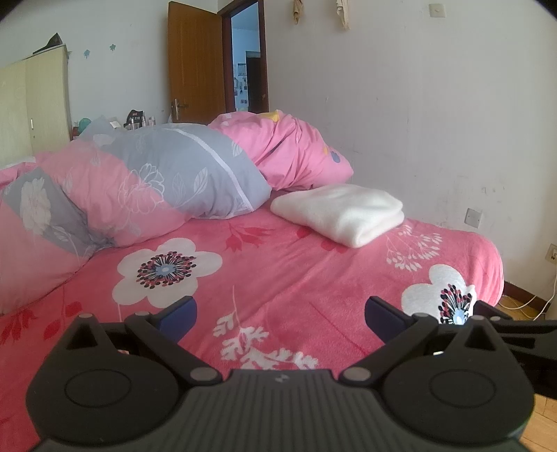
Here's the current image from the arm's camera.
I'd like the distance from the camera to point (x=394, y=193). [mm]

1376 mm

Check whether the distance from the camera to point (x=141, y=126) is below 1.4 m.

no

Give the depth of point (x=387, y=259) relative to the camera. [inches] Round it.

20 in

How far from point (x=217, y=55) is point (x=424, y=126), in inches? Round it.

89 in

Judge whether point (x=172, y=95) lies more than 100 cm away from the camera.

yes

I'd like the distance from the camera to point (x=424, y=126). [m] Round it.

1.10 m

